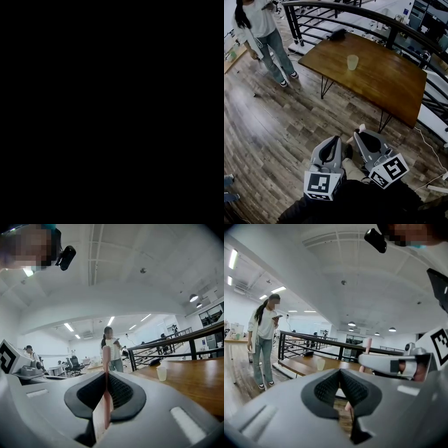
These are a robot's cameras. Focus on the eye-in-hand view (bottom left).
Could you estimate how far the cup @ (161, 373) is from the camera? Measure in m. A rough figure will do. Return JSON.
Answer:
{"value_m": 0.4}
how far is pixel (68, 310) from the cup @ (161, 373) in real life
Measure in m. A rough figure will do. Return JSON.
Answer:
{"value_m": 2.3}
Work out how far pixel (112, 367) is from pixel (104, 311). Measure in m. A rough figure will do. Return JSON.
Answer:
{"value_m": 1.5}
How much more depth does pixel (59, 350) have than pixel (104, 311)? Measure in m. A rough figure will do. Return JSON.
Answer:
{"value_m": 2.2}
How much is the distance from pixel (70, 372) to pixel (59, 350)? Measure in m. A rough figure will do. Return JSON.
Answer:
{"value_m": 1.9}
